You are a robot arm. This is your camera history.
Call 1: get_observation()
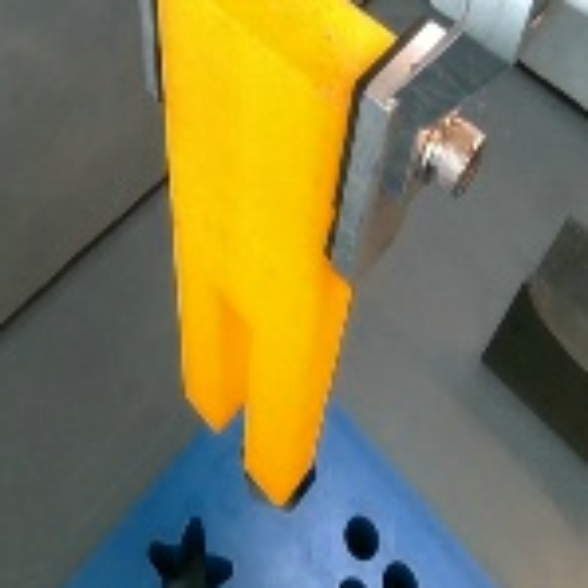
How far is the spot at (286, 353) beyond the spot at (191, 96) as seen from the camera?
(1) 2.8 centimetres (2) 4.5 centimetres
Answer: (1)
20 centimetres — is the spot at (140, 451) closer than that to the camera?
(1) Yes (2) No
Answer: (2)
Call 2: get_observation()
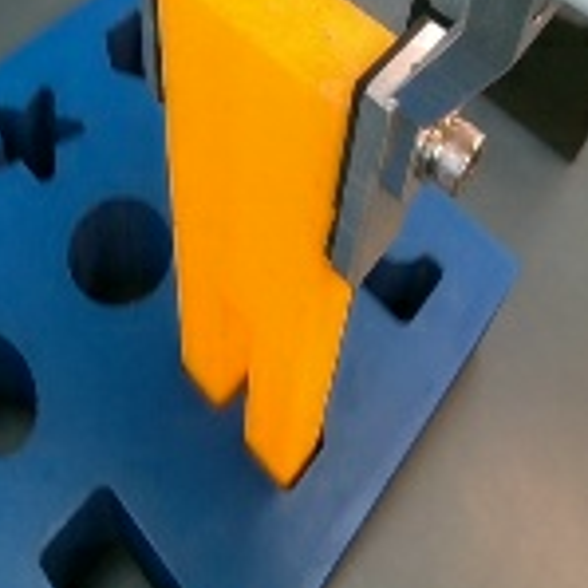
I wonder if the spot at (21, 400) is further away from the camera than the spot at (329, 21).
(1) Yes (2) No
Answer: (1)
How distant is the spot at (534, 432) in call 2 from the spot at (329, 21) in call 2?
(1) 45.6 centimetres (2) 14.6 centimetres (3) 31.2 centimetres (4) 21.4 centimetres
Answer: (4)
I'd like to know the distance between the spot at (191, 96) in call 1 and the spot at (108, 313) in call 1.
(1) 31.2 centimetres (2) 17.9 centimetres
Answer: (1)
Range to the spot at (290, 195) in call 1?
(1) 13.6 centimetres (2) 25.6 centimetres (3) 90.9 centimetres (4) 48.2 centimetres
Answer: (1)
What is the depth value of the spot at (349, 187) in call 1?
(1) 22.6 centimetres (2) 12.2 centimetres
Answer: (2)
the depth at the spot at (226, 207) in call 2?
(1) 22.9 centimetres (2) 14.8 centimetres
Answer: (2)
